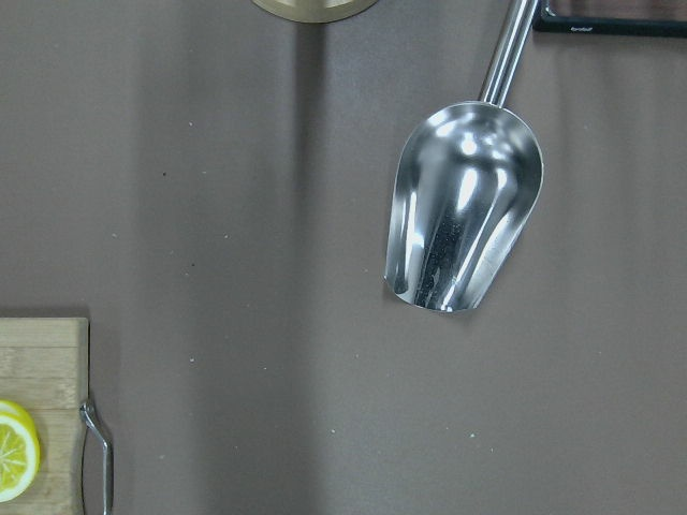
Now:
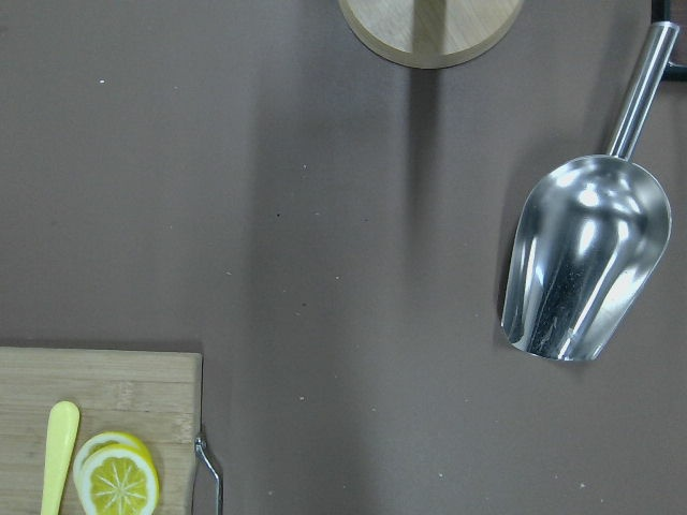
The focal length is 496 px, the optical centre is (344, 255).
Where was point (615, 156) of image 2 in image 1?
[489, 102]
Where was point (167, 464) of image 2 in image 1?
[51, 430]
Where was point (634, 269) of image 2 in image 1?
[513, 216]
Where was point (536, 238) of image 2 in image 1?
[416, 189]
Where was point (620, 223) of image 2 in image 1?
[499, 171]
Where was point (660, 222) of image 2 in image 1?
[534, 168]
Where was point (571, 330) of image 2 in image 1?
[454, 281]
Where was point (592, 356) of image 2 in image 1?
[474, 305]
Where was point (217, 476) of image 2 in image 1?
[105, 442]
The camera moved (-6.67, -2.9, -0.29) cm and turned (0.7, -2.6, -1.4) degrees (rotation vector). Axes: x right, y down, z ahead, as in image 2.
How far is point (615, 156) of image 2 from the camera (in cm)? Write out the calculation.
In image 1: (489, 102)
Lens distortion: small
Corrected for the turn = (489, 102) rotated by (-0.7, 2.6, 1.4) degrees = (517, 110)
Parallax in x = 517 - 615 = -98 px
Pixels from centre = 517 - 344 = 173 px
Depth = (focal length * move right - pixels from centre * move ahead) / parallax = (496 * (-6.67) - 173 * (-0.29)) / (-98) = (-3308.32 - (-50.17)) / (-98) = -3258.15 / (-98) = 33.2 cm
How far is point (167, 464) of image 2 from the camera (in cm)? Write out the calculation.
In image 1: (51, 430)
Lens distortion: small
Corrected for the turn = (51, 430) rotated by (-0.7, 2.6, 1.4) degrees = (75, 425)
Parallax in x = 75 - 167 = -92 px
Pixels from centre = 75 - 344 = -269 px
Depth = (focal length * move right - pixels from centre * move ahead) / parallax = (496 * (-6.67) - (-269) * (-0.29)) / (-92) = (-3308.32 - 78.01) / (-92) = -3386.33 / (-92) = 36.8 cm
